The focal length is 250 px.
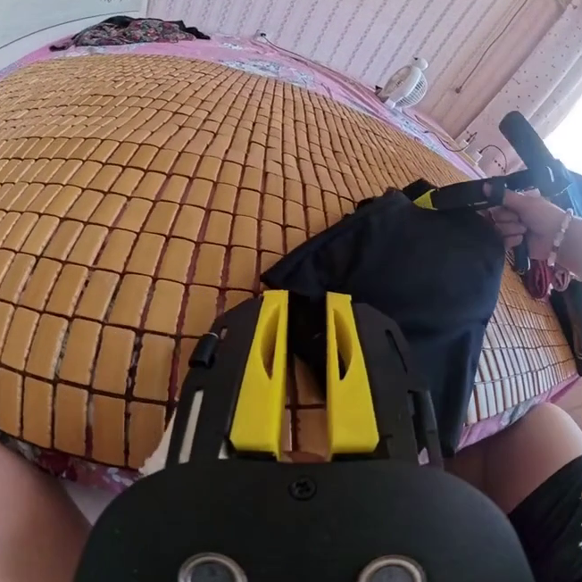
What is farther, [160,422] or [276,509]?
[160,422]

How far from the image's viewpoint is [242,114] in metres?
0.424

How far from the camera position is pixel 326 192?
352mm

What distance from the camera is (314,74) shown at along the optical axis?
3.021 feet

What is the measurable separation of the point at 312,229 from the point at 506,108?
2.442 m

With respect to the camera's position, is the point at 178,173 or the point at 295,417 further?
the point at 178,173

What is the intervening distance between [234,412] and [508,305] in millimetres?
590

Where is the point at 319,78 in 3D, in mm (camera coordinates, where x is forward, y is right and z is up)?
(875, 104, 940)

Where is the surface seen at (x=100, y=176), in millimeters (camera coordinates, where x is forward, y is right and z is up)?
(226, -223, 130)

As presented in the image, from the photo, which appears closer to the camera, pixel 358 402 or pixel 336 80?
pixel 358 402

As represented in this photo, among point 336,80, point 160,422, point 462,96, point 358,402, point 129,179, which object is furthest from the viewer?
point 462,96

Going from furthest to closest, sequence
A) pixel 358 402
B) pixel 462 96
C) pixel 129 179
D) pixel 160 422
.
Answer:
pixel 462 96 > pixel 129 179 > pixel 160 422 > pixel 358 402

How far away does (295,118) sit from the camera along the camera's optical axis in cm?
50.6

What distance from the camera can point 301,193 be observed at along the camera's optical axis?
1.075 ft

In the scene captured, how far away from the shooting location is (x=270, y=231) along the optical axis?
0.267m

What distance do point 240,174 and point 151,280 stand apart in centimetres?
19.0

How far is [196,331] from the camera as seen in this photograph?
7.25 inches

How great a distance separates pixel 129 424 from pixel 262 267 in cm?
17.1

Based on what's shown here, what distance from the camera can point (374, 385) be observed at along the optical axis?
0.244ft

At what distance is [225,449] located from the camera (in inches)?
2.36

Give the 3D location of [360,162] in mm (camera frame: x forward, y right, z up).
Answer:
(481, 143, 273)

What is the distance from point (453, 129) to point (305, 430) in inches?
101.94
